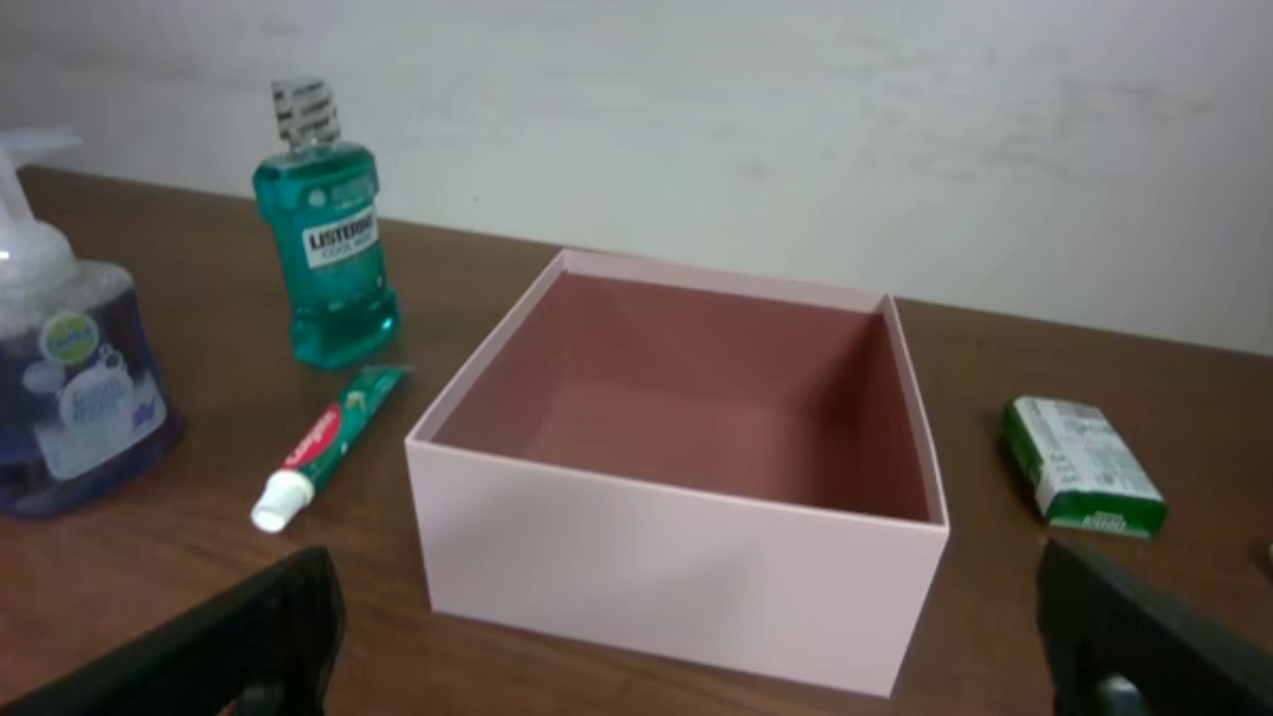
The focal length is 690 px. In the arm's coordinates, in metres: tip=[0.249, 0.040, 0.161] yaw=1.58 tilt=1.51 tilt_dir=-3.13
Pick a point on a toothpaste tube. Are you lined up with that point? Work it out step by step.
Toothpaste tube: at (308, 469)
Spot straight below the gripper: below the picture
Offset right in the picture ≈ -0.172 m
Offset up in the picture ≈ 0.197 m
Picture right, in the arm's axes = (cos(yaw), sin(yaw)) = (cos(1.58), sin(1.58)) = (-0.009, 1.000)
Picture up, in the arm's axes = (-sin(yaw), cos(yaw)) = (-1.000, -0.009)
Move = offset right × picture right + offset up × picture up = -0.172 × (-0.009, 1.000) + 0.197 × (-1.000, -0.009) = (-0.195, -0.174) m
Target = tip + move = (0.249, 0.040) + (-0.195, -0.174) = (0.054, -0.134) m
Length of the move = √((-0.195)² + (-0.174)²) = 0.261 m
Lined up (within 0.02 m)? 0.261 ≥ 0.02, so no
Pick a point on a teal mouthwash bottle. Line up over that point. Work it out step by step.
Teal mouthwash bottle: at (318, 179)
Spot straight below the gripper: below the picture
Offset right in the picture ≈ -0.207 m
Offset up in the picture ≈ 0.326 m
Picture right, in the arm's axes = (cos(yaw), sin(yaw)) = (cos(1.58), sin(1.58)) = (-0.009, 1.000)
Picture up, in the arm's axes = (-sin(yaw), cos(yaw)) = (-1.000, -0.009)
Move = offset right × picture right + offset up × picture up = -0.207 × (-0.009, 1.000) + 0.326 × (-1.000, -0.009) = (-0.324, -0.210) m
Target = tip + move = (0.249, 0.040) + (-0.324, -0.210) = (-0.075, -0.170) m
Length of the move = √((-0.324)² + (-0.210)²) = 0.386 m
Already lined up (within 0.02 m)? 0.386 ≥ 0.02, so no
